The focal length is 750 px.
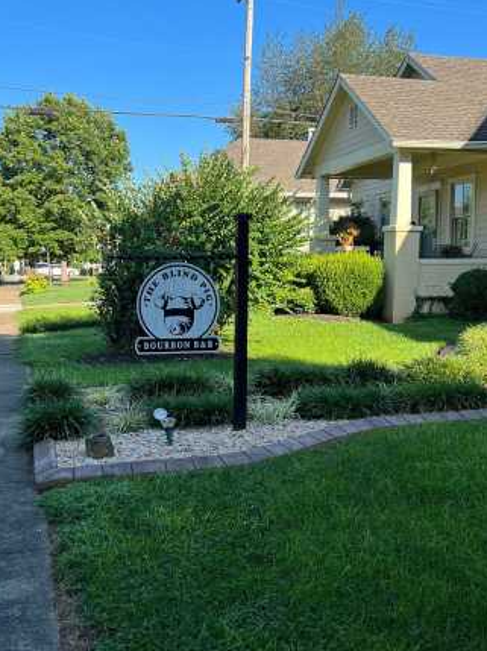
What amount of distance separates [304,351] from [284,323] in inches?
139

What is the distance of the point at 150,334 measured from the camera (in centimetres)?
616

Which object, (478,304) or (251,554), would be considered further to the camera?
(478,304)

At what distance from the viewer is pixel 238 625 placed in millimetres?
2828

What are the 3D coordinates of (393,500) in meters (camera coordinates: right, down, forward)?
(0.84, 0.98, 4.26)

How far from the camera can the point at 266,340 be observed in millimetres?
11454

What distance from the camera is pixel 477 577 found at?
325 cm

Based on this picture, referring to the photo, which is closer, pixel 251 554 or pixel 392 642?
pixel 392 642

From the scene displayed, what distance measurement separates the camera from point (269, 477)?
185 inches

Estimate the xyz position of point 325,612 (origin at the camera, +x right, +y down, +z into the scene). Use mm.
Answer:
(321, 1125, 2941)

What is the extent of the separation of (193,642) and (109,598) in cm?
51

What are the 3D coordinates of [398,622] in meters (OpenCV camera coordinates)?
(0.59, 1.13, 2.87)

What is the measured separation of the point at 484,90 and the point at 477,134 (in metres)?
3.22

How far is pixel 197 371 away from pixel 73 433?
8.73 ft

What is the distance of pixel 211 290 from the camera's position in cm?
622

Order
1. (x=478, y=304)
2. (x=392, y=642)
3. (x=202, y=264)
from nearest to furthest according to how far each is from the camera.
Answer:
(x=392, y=642) → (x=202, y=264) → (x=478, y=304)

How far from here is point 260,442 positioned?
18.6ft

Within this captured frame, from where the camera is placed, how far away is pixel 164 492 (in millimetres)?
4427

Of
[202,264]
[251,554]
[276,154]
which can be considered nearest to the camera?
[251,554]

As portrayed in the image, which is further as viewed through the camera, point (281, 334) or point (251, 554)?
point (281, 334)

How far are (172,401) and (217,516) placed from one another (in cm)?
247

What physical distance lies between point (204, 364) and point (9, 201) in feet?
116

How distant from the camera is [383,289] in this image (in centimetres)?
1545
